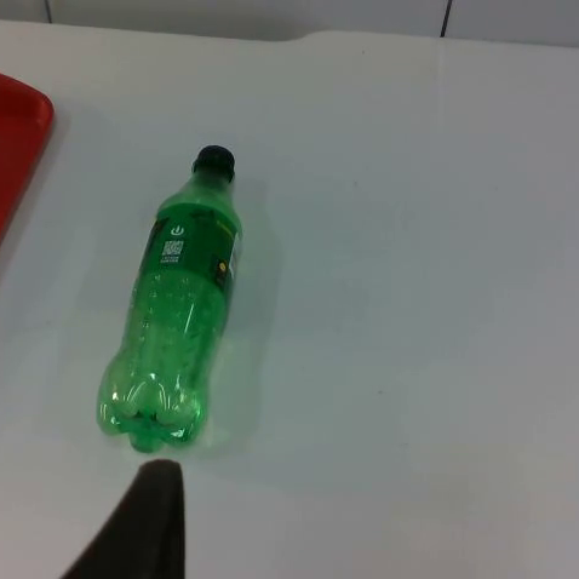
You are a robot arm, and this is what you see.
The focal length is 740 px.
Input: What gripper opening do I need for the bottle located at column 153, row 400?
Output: About 0.060 m.
